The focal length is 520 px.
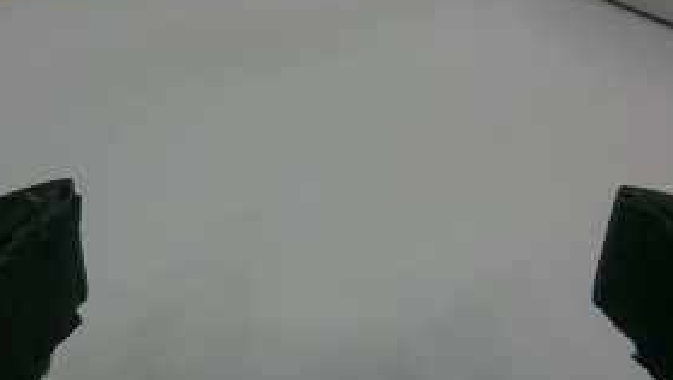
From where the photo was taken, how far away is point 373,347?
17.4cm

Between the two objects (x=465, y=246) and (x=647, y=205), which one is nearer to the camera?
(x=647, y=205)

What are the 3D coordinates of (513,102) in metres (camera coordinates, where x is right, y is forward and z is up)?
(0.096, 0.293, 0.048)

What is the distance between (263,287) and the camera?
0.610 ft

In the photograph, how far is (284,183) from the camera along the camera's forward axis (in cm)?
22.6

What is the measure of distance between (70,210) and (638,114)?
30.3 cm

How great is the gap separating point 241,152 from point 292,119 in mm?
37

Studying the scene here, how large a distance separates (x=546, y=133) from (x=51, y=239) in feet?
0.828

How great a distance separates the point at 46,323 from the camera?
0.239ft

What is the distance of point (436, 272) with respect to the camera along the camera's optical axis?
200mm

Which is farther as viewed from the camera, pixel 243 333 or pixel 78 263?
pixel 243 333

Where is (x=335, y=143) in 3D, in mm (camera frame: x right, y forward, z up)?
(-1, 251, 22)

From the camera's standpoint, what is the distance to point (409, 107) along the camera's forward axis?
0.917 feet

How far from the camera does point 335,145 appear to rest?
0.818 ft

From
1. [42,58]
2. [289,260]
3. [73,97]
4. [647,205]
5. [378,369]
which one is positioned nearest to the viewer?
[647,205]

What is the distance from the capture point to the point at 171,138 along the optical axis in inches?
9.48

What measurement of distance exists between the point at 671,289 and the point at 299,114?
20.6cm

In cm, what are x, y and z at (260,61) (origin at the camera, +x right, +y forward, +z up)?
(-4.4, 30.0, 7.5)

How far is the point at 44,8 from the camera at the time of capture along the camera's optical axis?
32.7 cm

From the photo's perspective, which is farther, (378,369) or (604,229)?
(604,229)

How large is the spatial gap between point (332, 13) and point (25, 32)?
19.7 centimetres

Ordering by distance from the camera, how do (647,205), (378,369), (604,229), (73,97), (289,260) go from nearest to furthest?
1. (647,205)
2. (378,369)
3. (289,260)
4. (604,229)
5. (73,97)

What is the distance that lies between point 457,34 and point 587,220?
0.166m
